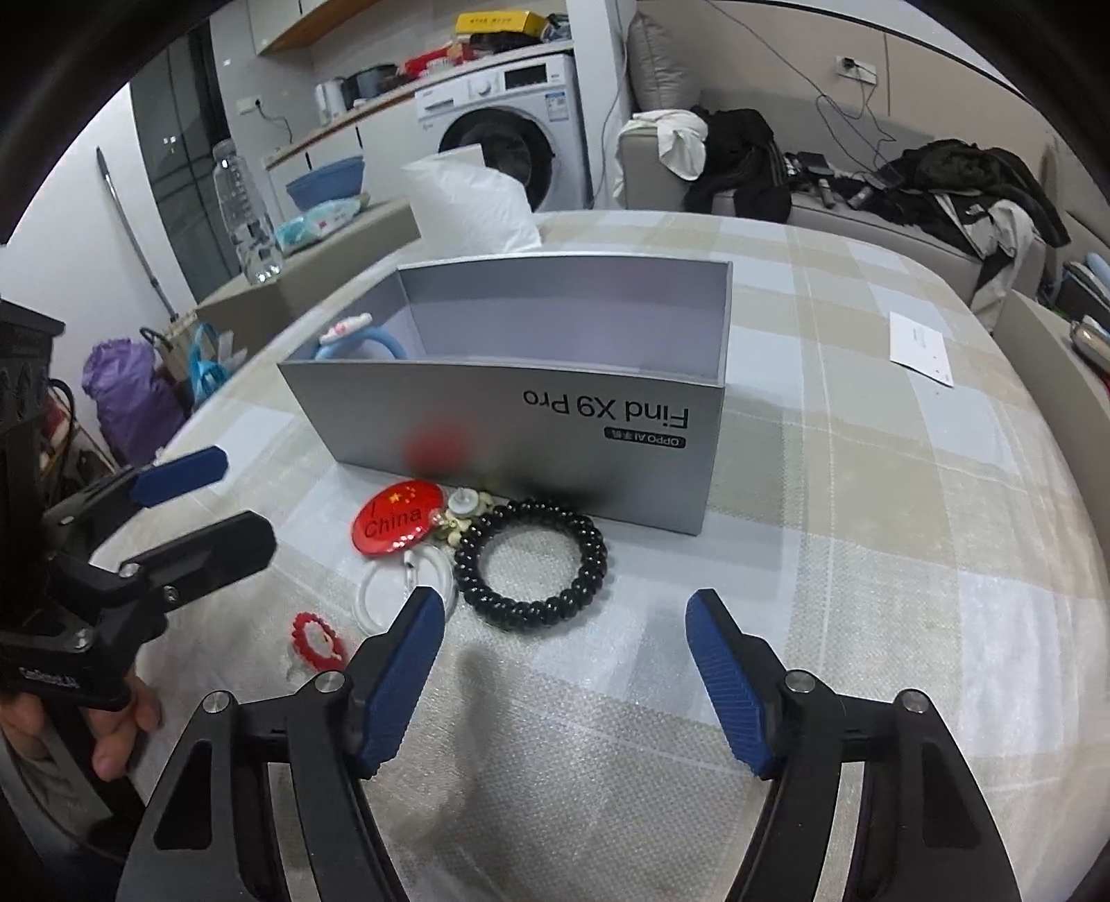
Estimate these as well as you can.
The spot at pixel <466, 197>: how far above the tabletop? 6.3 cm
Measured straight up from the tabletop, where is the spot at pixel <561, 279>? 5.0 cm
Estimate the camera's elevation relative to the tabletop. 12.5 cm
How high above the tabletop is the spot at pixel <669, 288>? 4.8 cm
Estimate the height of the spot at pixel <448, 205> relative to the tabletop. 5.9 cm
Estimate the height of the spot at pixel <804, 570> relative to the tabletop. 0.0 cm
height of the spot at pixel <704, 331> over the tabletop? 2.8 cm
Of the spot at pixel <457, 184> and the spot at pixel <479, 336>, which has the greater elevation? the spot at pixel <457, 184>
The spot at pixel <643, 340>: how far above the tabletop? 2.0 cm
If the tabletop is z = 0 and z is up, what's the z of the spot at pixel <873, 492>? 0.0 cm
